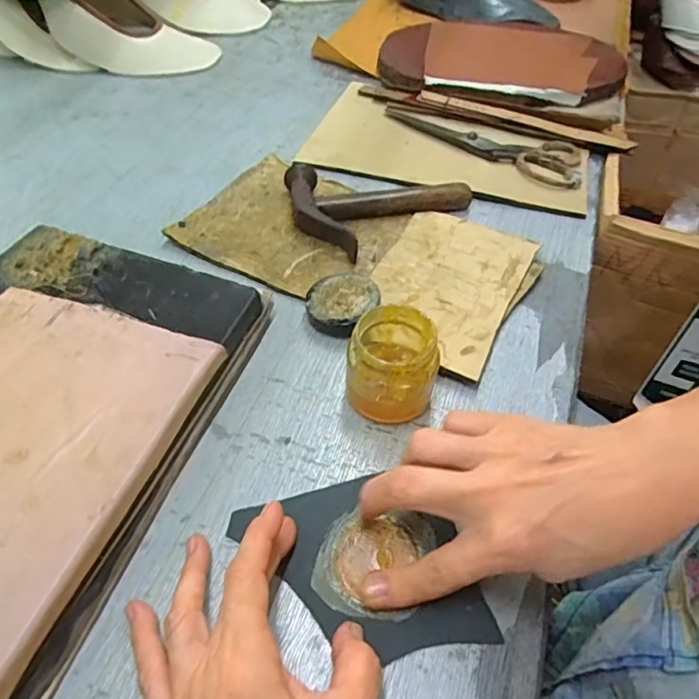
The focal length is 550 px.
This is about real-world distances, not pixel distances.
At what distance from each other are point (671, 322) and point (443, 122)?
32.3 cm

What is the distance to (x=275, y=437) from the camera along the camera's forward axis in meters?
0.368

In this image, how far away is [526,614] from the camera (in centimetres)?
30.2

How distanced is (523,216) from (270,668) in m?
0.447

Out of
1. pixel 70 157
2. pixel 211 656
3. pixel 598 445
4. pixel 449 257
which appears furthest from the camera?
pixel 70 157

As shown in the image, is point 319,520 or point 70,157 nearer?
point 319,520

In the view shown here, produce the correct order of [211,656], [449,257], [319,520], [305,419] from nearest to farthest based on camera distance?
[211,656], [319,520], [305,419], [449,257]

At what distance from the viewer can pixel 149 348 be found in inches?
14.31

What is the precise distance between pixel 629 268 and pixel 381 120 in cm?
32.2

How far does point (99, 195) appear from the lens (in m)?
0.541

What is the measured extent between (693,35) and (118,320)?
1272 mm

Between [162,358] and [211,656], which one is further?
[162,358]

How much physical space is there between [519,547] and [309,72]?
67.8cm

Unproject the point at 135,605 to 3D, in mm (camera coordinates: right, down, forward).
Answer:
(-116, 138, 294)

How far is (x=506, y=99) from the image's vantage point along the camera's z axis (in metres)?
0.629

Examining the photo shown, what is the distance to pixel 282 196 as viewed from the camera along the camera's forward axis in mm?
536

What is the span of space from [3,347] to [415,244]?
324mm

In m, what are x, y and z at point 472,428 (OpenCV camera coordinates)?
(0.067, 0.043, 0.299)

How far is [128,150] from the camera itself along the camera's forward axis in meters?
0.592

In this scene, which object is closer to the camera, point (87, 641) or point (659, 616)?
point (87, 641)

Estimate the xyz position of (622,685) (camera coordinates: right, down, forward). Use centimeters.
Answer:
(17.2, 21.2, 34.4)

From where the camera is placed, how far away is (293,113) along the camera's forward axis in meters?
0.658

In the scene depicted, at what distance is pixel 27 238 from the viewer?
16.86 inches
